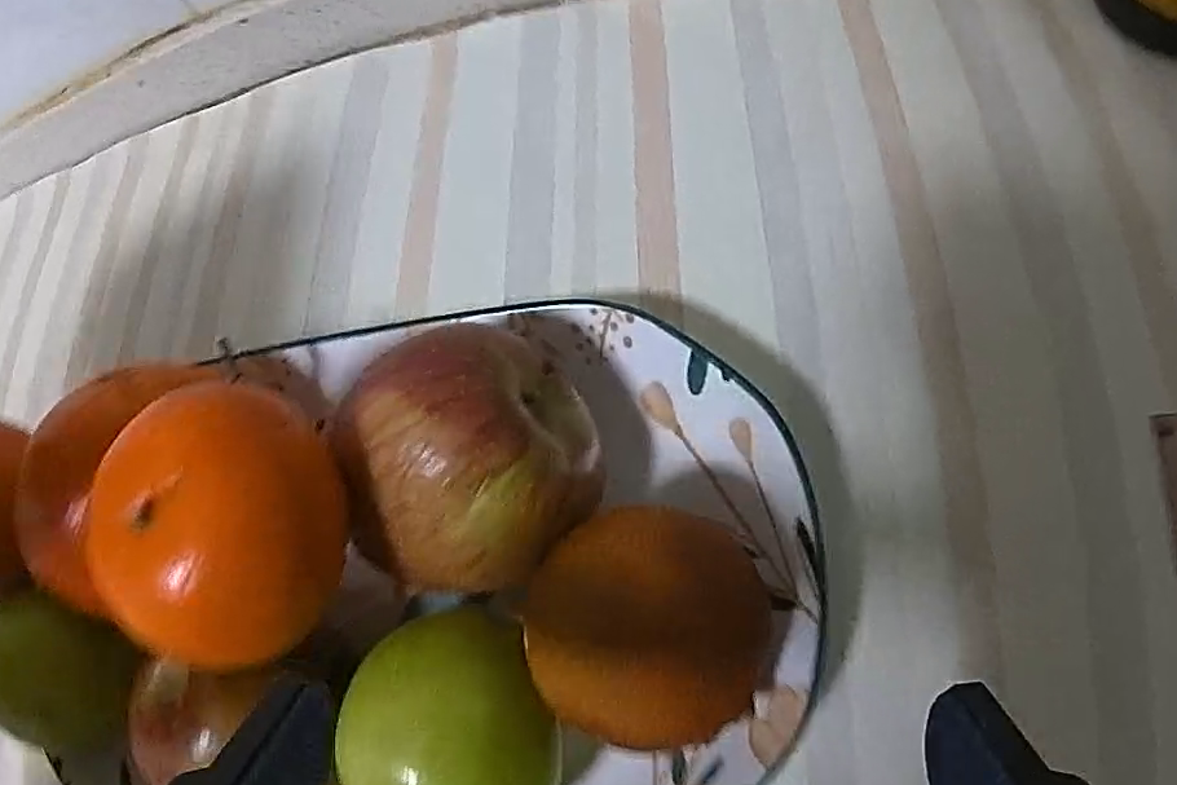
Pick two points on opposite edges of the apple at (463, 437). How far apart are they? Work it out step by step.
Real span ~ 6.0 cm
Edges: (436, 329), (501, 587)
Span in pixels = sqrt((501 - 436)**2 + (587 - 329)**2) = 266 px
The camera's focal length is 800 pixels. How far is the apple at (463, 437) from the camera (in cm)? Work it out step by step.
Distance from the camera = focal length * real span / span in pixels = 800 * 6.0 / 266 = 18.0 cm
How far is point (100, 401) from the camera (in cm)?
18.4
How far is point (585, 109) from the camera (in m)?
0.271
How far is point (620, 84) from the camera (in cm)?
27.2
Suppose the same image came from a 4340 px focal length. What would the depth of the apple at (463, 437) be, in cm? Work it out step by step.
Distance from the camera = focal length * real span / span in pixels = 4340 * 6.0 / 266 = 97.9 cm
